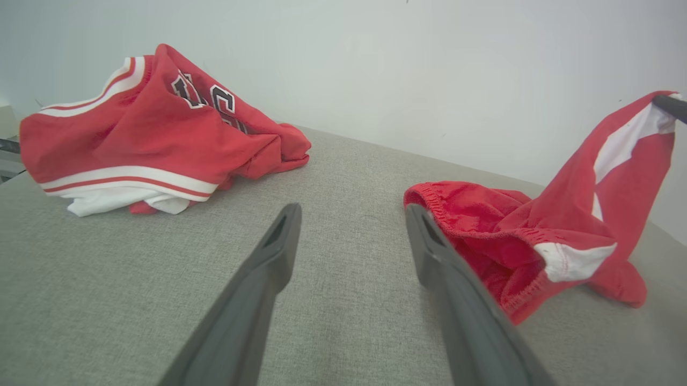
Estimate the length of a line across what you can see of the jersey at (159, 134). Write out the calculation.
Physical span ≈ 13.8 cm
Endpoints: (130, 57), (187, 207)
Apparent span = √((187 − 130)² + (207 − 57)²) = 160 px
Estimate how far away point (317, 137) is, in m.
0.436
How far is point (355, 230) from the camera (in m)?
0.260
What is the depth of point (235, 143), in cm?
23.8
